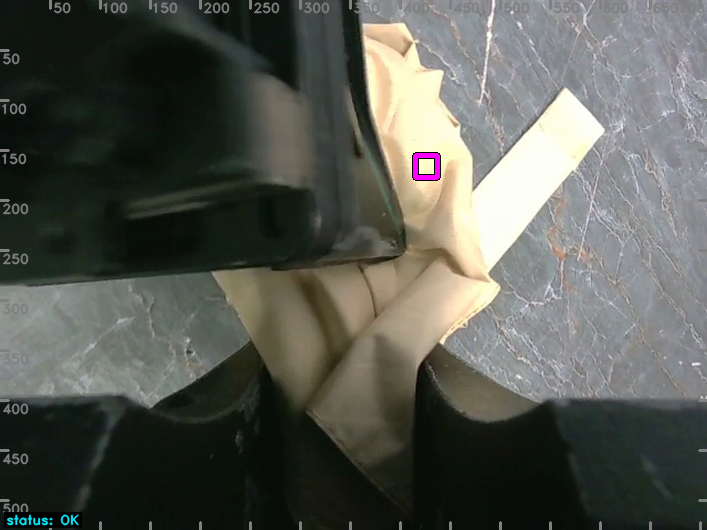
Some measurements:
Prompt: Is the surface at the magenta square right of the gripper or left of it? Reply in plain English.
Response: I'd say right.

